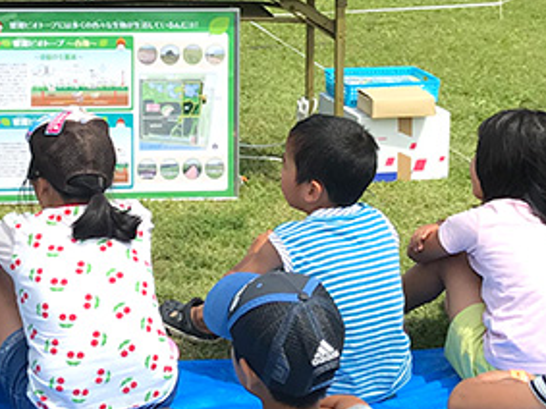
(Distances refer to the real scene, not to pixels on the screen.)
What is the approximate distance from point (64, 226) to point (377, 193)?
9.58 ft

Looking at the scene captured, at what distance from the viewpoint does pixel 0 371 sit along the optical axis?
3.91 m

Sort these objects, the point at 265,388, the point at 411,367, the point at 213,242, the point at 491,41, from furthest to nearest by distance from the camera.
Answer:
the point at 491,41
the point at 213,242
the point at 411,367
the point at 265,388

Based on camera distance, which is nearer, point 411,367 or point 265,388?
point 265,388

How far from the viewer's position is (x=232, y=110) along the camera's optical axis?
6054mm

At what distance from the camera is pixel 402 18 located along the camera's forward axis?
10485 millimetres

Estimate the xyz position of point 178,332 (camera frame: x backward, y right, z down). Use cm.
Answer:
(-485, -33, 45)

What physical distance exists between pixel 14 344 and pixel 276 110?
159 inches

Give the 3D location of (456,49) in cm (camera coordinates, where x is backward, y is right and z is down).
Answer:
(-937, 123, -105)

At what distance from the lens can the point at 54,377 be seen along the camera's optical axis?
12.0 feet

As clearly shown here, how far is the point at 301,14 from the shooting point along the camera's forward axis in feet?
20.9

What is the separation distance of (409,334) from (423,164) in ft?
5.70

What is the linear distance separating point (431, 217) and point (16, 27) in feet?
6.52

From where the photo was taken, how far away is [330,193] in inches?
164

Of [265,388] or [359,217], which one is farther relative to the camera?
[359,217]

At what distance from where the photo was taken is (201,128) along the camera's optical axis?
238 inches

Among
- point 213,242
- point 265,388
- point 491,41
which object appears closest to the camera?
point 265,388

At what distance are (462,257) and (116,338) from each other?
125 centimetres

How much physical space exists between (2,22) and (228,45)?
3.26ft

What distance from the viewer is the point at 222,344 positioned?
485cm

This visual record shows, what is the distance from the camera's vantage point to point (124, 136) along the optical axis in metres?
5.92

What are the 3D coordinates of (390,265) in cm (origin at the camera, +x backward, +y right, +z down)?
(-403, 34, 18)

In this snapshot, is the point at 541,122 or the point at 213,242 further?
the point at 213,242
